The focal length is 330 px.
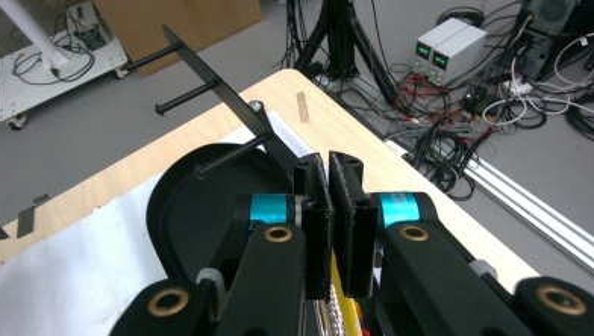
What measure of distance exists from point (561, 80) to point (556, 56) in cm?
9.5

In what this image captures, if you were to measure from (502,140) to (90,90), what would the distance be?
1928 mm

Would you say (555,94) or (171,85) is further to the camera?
(171,85)

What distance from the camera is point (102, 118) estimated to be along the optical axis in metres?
1.557

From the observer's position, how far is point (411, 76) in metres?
1.376

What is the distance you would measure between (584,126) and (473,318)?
4.706ft

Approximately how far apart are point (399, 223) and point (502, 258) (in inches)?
12.23

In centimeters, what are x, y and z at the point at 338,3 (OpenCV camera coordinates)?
(14.3, -56.6, 113.4)

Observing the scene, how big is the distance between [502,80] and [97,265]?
143.8 centimetres

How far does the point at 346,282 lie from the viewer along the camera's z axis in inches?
3.42

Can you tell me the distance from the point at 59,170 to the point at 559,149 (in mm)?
1920

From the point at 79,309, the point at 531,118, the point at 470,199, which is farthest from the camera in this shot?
the point at 531,118

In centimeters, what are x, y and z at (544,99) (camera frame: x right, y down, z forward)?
(89.7, -25.0, 120.2)

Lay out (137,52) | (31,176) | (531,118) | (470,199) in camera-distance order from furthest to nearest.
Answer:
(137,52) → (31,176) → (531,118) → (470,199)

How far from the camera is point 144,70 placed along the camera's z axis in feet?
5.503

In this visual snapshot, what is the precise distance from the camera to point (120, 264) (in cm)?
36.2

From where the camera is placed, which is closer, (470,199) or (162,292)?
(162,292)

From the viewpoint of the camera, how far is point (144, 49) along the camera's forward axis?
1.609 meters

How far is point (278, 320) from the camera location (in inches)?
1.89

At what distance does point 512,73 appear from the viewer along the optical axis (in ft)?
4.154

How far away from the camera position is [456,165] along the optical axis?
3.630 ft

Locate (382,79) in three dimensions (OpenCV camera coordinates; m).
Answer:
(0.323, -0.335, 1.251)

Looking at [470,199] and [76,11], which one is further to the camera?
[76,11]
